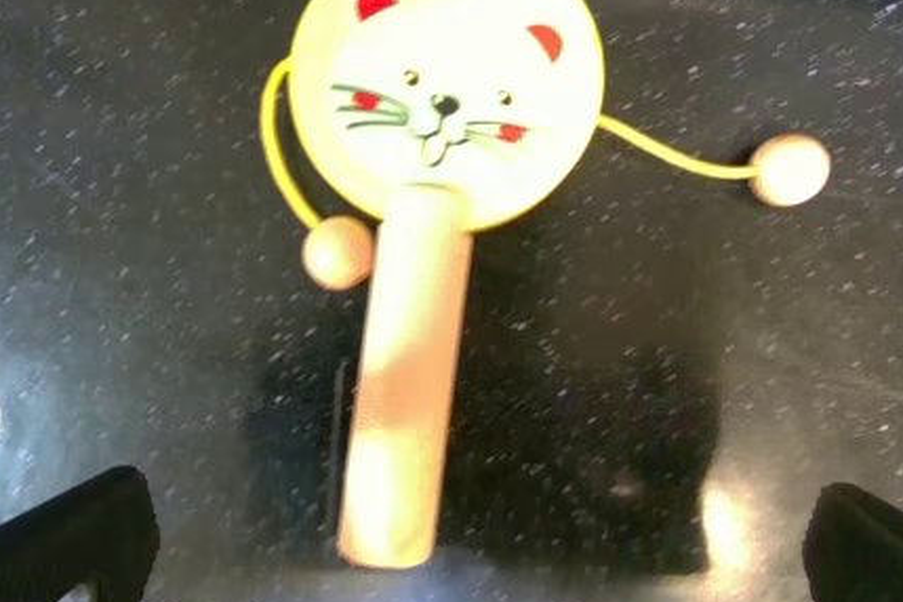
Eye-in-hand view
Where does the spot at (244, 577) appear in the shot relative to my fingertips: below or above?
below
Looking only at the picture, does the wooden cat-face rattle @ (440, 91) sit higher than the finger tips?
yes
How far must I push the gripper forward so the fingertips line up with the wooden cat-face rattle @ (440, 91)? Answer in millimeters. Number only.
30
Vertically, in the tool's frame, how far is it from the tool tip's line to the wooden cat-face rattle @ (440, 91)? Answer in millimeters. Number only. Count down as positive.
-50
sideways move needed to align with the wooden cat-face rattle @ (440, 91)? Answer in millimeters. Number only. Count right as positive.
-7
